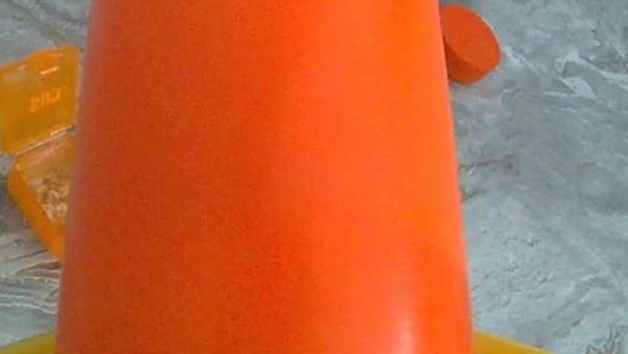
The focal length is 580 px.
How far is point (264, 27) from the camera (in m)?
0.065
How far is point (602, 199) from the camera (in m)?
0.378
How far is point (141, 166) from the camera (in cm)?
6.3
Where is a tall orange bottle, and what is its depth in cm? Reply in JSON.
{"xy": [264, 187], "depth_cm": 5.9}
